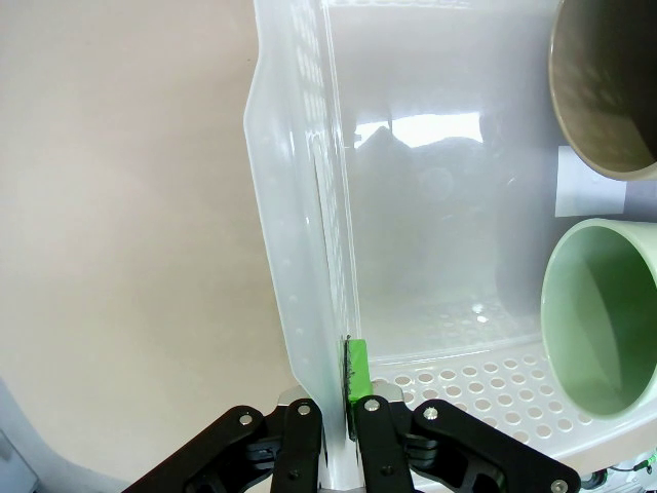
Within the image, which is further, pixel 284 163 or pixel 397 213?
pixel 397 213

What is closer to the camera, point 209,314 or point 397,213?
point 397,213

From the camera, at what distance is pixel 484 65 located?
5.98 inches

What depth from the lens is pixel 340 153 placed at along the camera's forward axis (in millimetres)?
175

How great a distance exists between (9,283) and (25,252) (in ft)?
0.165

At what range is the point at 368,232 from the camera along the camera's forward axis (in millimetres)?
190

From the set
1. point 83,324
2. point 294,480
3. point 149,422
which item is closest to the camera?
point 294,480

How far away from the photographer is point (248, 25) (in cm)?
15.1

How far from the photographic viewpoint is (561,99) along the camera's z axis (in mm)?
146

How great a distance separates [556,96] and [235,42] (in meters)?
0.157

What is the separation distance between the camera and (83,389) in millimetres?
266

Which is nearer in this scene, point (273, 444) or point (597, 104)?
point (273, 444)

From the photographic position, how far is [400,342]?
0.214 metres

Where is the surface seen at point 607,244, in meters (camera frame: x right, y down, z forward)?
(0.149, -0.003, 0.159)

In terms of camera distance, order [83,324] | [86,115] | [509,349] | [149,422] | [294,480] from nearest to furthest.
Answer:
[294,480], [86,115], [509,349], [83,324], [149,422]

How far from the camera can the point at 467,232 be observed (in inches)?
7.46

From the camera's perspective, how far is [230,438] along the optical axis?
0.087 metres

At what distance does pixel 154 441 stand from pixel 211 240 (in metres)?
0.216

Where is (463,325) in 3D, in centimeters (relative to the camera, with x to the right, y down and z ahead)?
(7.8, 4.2, 20.3)

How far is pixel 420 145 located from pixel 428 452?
0.136m

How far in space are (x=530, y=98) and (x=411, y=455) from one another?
0.165 m

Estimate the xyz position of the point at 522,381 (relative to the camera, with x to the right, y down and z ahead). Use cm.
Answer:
(11.1, 7.4, 18.4)

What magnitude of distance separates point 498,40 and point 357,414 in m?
0.173
